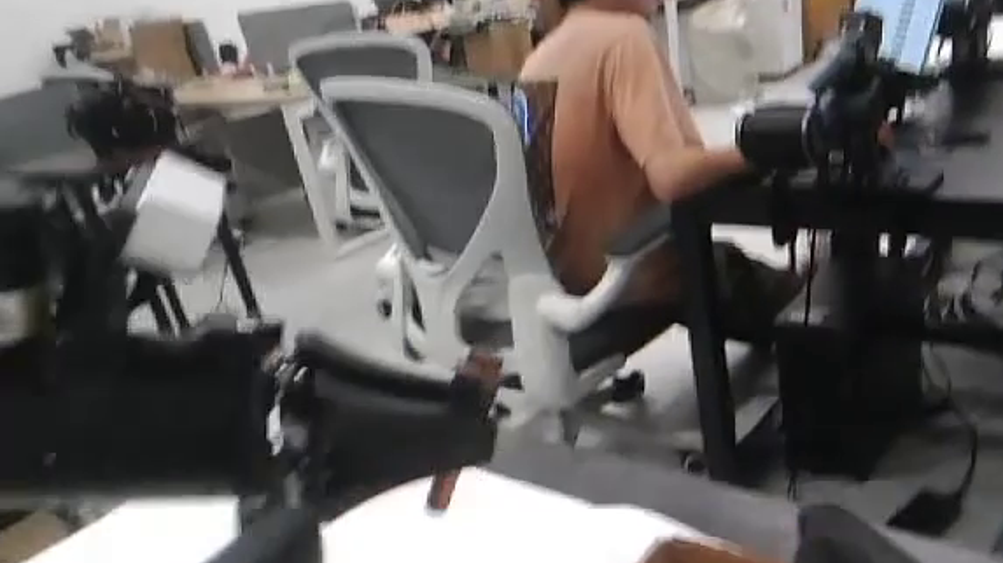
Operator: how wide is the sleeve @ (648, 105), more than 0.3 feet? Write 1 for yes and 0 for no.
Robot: 1
